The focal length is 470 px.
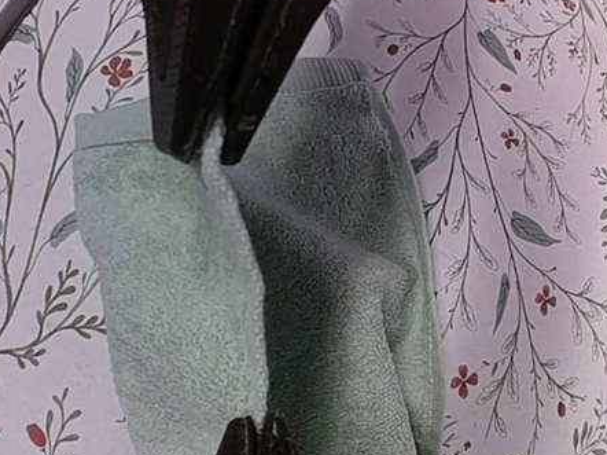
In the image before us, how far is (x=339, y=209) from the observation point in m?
0.203

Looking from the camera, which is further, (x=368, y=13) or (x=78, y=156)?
(x=368, y=13)

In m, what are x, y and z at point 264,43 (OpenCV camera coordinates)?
(-0.007, -0.033, 0.080)

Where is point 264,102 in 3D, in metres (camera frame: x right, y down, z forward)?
(-0.007, -0.024, 0.087)

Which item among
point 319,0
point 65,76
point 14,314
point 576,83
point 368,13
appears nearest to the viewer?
point 319,0

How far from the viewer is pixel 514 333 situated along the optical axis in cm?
20.9

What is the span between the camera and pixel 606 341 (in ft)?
0.722

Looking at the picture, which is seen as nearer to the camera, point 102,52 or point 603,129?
point 102,52

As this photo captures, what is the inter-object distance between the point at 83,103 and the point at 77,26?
0.154 ft

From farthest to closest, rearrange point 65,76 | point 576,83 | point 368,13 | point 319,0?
point 576,83
point 368,13
point 65,76
point 319,0

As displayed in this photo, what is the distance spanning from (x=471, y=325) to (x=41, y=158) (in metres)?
0.208

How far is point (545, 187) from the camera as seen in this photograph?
0.234 meters

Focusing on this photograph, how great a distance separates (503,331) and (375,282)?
0.283 feet

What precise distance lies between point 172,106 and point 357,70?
0.156 metres

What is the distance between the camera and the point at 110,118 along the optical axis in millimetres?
186

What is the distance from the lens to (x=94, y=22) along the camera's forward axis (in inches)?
7.99

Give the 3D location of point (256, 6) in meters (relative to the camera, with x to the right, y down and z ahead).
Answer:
(-0.008, -0.040, 0.077)

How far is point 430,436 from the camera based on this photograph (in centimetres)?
17.7

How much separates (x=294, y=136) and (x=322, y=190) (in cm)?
2.7

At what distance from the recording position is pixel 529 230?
8.84 inches

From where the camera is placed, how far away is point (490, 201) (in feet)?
0.734

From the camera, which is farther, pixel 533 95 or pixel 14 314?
pixel 533 95

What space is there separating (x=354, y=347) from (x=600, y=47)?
0.290 metres
